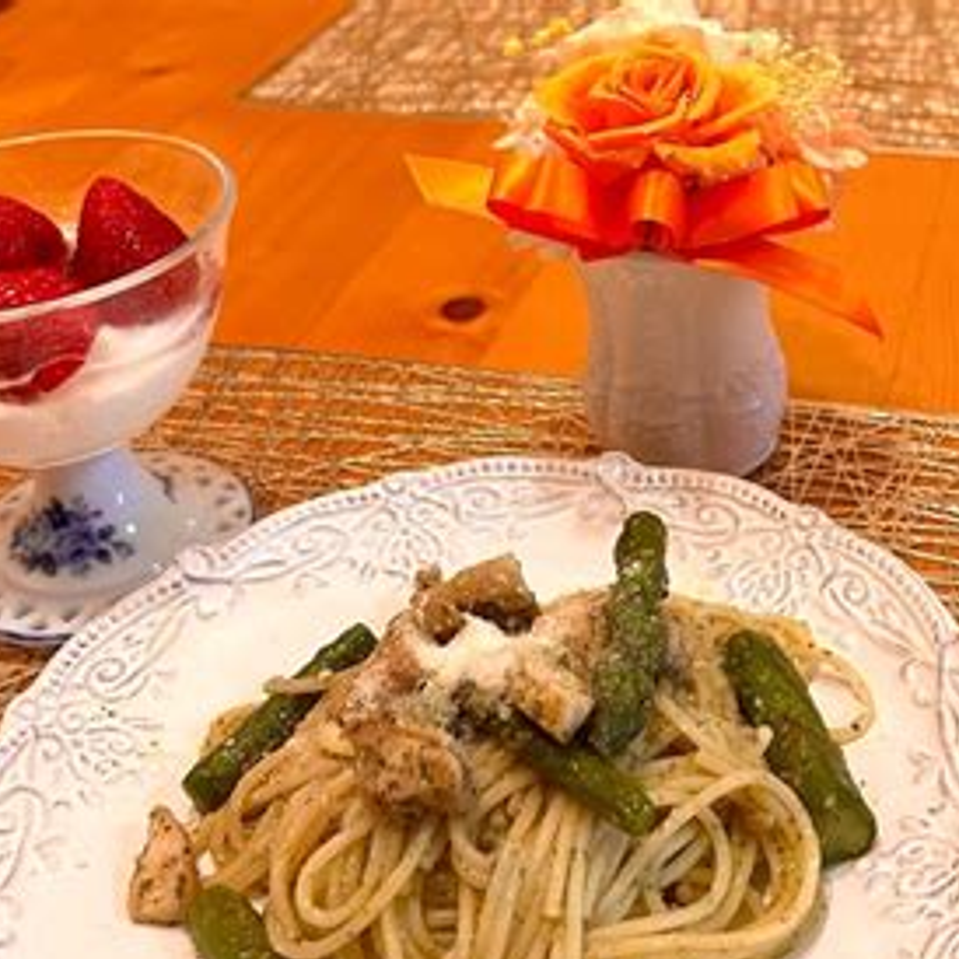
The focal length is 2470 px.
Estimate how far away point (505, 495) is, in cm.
62.4
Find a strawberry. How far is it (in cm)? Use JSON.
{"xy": [22, 337], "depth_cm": 59.9}
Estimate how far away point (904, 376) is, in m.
0.690
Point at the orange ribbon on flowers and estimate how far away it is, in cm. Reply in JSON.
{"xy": [659, 218], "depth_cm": 59.4}
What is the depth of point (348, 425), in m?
0.692
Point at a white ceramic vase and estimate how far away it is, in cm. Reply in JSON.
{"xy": [680, 365], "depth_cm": 63.9}
